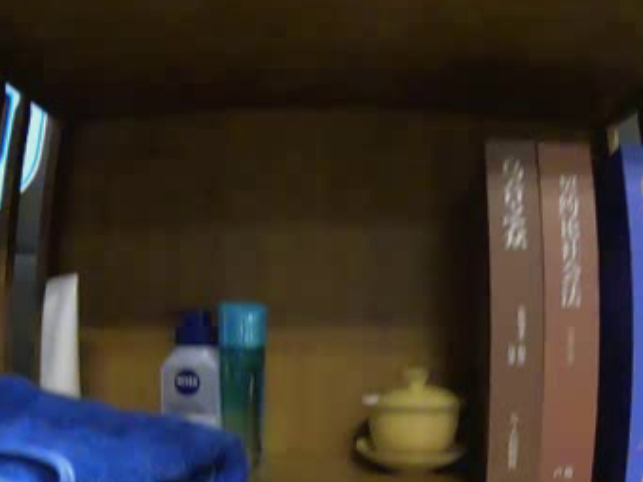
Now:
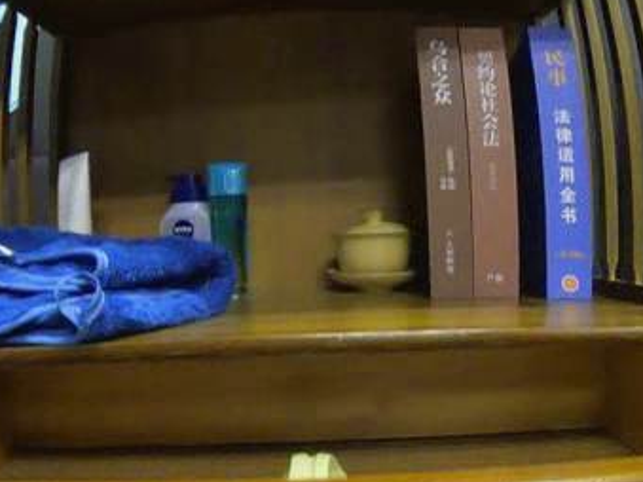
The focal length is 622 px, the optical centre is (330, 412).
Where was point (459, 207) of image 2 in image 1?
[528, 386]
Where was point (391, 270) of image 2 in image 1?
[435, 451]
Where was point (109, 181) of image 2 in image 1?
[103, 309]
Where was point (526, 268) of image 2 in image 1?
[601, 460]
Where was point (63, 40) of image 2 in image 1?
[61, 124]
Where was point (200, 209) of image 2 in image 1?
[208, 358]
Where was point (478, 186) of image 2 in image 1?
[553, 359]
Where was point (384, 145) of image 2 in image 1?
[433, 284]
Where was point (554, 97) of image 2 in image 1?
out of view
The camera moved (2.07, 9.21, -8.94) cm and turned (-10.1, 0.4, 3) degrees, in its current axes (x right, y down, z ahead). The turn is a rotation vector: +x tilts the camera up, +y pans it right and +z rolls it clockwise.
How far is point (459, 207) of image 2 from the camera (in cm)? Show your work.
Match in image 1: (528, 386)
Lens distortion: too large to triangulate
Estimated depth ≈ 46.9 cm
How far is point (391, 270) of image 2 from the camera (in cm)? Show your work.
Match in image 1: (435, 451)
Lens distortion: too large to triangulate
Estimated depth ≈ 55.2 cm
